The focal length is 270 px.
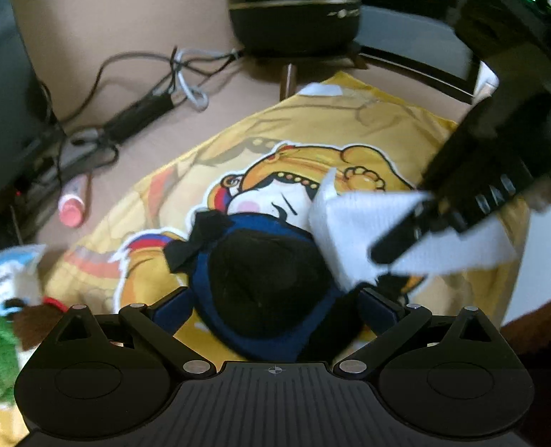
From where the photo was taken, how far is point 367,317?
12.6cm

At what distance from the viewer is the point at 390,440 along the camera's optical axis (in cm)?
3.3

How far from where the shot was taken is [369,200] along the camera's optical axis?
158 millimetres

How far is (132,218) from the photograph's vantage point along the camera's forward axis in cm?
23.6

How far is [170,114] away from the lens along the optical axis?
1.218 ft

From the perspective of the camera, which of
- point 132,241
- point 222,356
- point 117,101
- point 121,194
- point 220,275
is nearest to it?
point 222,356

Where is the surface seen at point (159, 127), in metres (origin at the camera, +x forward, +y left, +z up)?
(0.350, 0.171, 0.143)

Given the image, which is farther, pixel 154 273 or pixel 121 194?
pixel 121 194

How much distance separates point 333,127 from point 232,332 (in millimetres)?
246

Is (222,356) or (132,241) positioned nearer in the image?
(222,356)

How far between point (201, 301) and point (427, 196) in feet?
0.530

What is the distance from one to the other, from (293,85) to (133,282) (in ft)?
1.058

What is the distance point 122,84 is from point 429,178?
46.3 centimetres

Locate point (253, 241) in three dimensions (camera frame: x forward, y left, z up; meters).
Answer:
(0.183, 0.015, -0.012)

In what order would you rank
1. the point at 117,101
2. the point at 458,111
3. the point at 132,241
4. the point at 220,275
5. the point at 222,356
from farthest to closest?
the point at 117,101 > the point at 458,111 > the point at 132,241 > the point at 220,275 > the point at 222,356

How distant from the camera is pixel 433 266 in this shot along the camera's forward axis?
15.8 centimetres

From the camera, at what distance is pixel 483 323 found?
6.9 centimetres

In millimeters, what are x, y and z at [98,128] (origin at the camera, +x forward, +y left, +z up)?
(318, 265, 143)

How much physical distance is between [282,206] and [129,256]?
5.61 inches

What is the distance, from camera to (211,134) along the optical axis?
31.8cm

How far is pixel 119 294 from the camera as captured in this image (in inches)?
7.32

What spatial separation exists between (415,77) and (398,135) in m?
0.234
